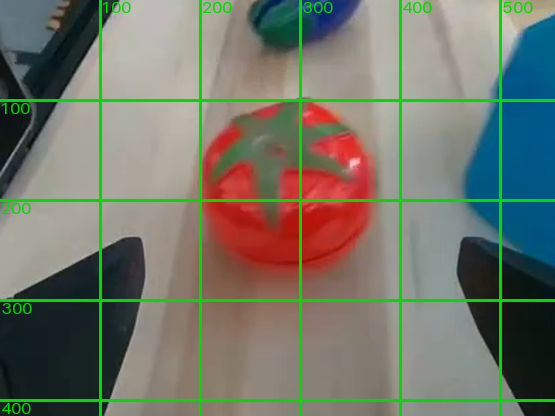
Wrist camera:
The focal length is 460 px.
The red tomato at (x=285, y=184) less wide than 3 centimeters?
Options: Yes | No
No

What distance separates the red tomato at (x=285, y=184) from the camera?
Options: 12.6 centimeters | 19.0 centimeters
12.6 centimeters

